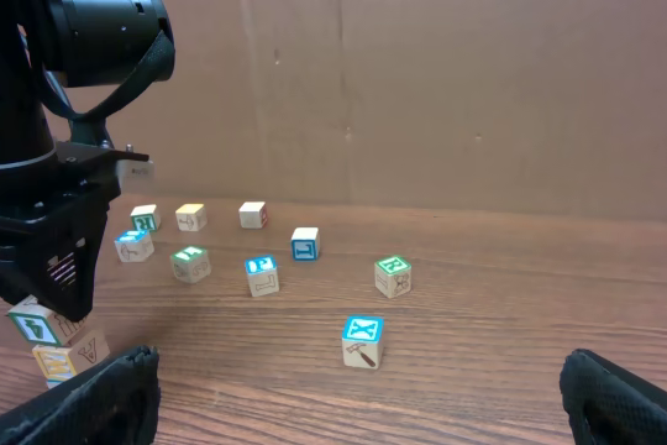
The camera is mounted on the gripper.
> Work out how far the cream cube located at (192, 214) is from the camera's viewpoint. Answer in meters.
Roughly 0.564 m.
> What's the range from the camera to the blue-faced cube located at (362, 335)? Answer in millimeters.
Roughly 325 mm.
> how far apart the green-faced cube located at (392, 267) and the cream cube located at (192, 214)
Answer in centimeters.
Roughly 31.6 cm.
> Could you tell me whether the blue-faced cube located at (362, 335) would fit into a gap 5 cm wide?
Yep.
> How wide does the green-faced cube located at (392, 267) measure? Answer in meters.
Roughly 0.038 m.
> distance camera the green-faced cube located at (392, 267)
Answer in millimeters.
Roughly 419 mm.
